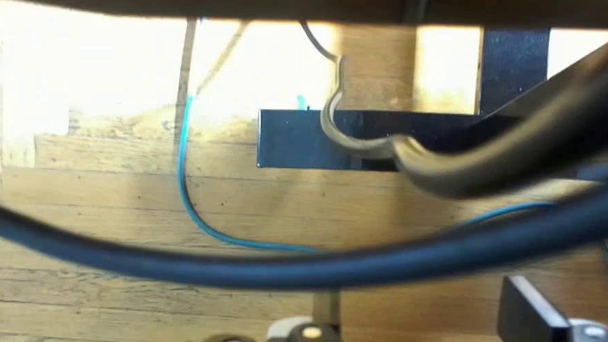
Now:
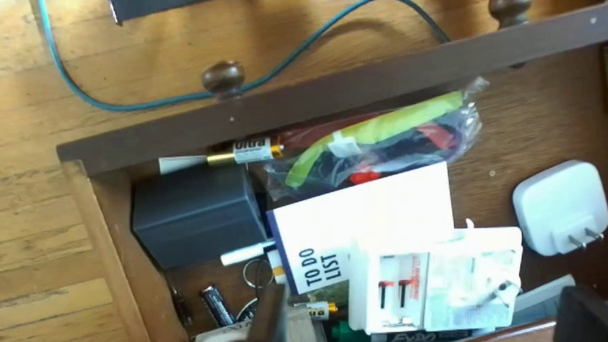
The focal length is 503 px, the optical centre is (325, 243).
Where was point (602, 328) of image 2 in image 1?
on the gripper
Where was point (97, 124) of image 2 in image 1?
[197, 247]
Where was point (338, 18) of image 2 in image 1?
[496, 214]
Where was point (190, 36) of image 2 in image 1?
[326, 187]
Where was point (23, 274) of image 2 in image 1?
out of view
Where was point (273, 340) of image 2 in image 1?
on the gripper
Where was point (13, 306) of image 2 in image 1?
out of view
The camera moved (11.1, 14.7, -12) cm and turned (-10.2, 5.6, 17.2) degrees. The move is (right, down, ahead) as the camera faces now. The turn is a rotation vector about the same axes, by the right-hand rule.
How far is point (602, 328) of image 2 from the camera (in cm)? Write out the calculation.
In image 1: it moves with the camera, so can't triangulate
Estimated depth ~ 13.4 cm
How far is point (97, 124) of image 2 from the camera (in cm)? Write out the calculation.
In image 1: (197, 247)
Lens distortion: small
Without the rotation = (197, 247) rotated by (10.2, -5.6, -17.2) degrees = (136, 204)
Shift in y = 204 - 124 = 80 px
Pixels from centre = 204 - 243 = -39 px
Depth = (focal length * move down - pixels from centre * move ahead) / shift = (503 * 14.7 - (-39) * (-12)) / 80 = (7394.1 - 468) / 80 = 6926.1 / 80 = 86.6 cm
